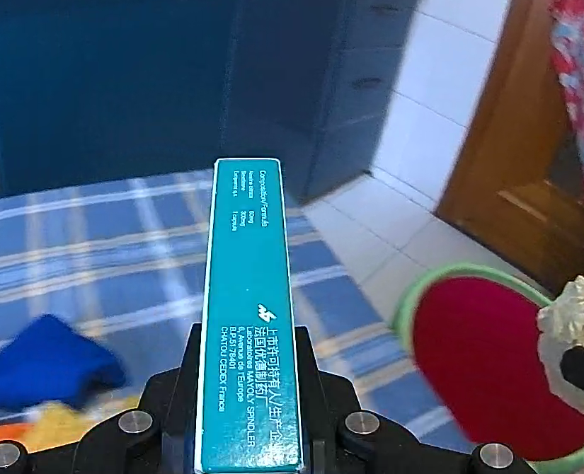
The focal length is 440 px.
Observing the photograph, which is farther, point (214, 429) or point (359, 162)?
point (359, 162)

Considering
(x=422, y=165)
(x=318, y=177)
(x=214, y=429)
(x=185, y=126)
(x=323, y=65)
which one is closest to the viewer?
(x=214, y=429)

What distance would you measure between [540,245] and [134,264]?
1.312 m

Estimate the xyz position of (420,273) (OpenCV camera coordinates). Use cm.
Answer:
(38.0, 10.8, 125.5)

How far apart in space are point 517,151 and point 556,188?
16.9cm

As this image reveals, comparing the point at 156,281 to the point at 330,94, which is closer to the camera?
the point at 156,281

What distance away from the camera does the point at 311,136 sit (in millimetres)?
1169

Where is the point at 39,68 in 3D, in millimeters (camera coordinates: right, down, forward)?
(-350, -237, 507)

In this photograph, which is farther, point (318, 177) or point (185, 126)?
point (318, 177)

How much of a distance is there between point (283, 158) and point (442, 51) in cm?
64.7

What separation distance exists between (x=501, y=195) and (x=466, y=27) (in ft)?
1.761

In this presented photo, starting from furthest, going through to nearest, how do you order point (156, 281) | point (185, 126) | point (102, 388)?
point (185, 126), point (156, 281), point (102, 388)

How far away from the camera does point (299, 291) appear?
1.141 feet

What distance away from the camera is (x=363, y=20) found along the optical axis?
1045mm

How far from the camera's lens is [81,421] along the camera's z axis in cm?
20.1

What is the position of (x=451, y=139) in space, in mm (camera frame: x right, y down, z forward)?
(535, -319, 1357)

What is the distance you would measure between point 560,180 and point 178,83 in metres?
1.103

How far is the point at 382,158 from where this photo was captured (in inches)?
61.20

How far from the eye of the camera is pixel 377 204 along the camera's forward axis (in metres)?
1.484

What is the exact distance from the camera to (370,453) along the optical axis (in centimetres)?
7.0

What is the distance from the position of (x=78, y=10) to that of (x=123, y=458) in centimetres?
62.4

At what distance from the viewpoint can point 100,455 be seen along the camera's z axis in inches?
2.40

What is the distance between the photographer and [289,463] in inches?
2.69
